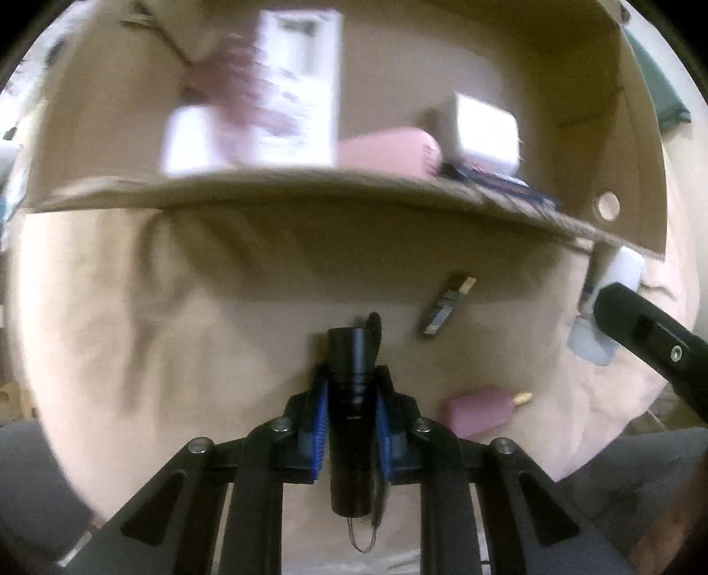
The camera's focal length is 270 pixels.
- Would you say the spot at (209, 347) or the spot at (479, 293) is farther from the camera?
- The spot at (479, 293)
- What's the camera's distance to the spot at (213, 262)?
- Roughly 4.7 inches
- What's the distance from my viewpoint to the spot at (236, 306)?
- Roughly 4.8 inches
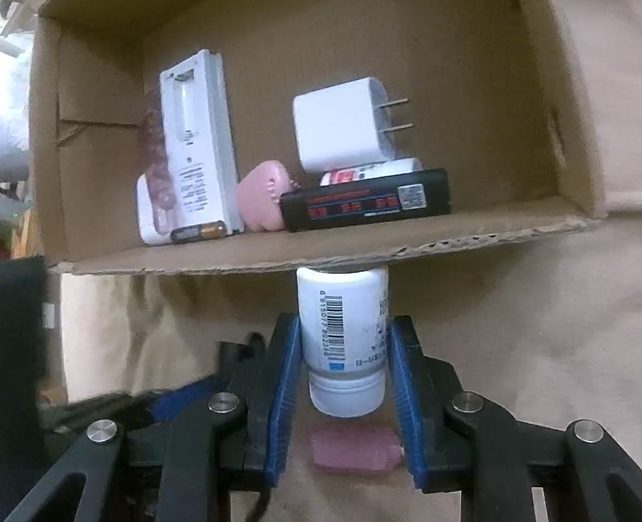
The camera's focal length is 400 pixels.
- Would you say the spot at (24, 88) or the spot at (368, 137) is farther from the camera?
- The spot at (24, 88)
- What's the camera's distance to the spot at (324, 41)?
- Roughly 7.9 inches
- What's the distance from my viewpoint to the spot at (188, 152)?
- Roughly 9.4 inches
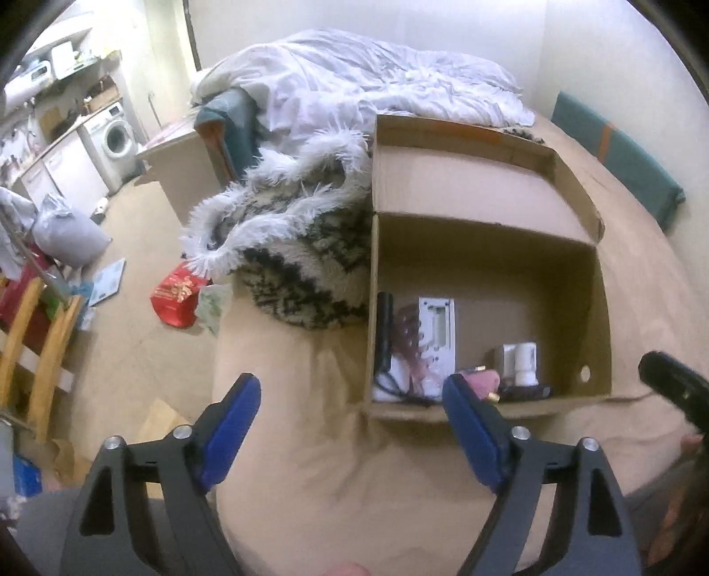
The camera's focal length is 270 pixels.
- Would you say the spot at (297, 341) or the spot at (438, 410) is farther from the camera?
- The spot at (297, 341)
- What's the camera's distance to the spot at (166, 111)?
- Roughly 68.8 inches
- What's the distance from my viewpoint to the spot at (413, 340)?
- Roughly 11.5 inches
